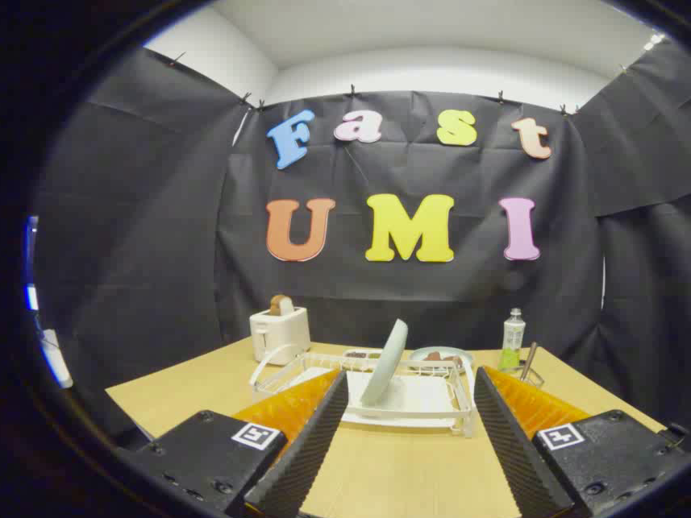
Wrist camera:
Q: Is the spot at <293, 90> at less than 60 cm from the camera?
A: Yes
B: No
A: B
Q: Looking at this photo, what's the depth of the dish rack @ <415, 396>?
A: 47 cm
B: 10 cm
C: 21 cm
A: A
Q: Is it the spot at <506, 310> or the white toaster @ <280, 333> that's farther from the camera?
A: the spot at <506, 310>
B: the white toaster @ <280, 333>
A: A
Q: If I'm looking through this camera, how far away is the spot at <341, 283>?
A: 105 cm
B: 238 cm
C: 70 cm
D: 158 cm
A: A
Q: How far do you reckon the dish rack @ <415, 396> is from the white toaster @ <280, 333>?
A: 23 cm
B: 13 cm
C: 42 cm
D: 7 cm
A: C
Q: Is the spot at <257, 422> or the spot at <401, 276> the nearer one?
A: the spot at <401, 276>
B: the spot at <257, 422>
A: B
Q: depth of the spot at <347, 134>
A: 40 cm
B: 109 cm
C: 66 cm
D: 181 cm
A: B
